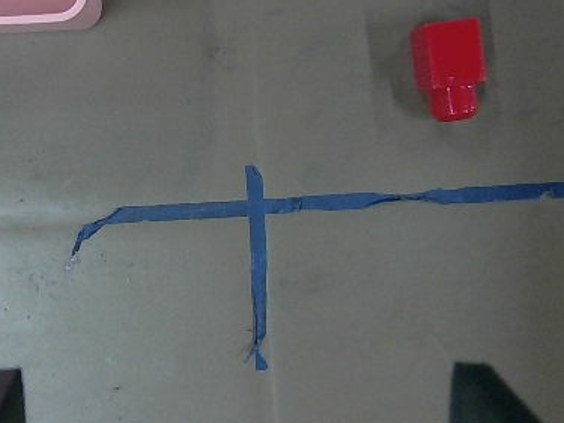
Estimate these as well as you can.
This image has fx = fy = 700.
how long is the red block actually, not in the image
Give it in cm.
About 5.6 centimetres
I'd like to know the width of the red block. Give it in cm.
About 4.0 centimetres
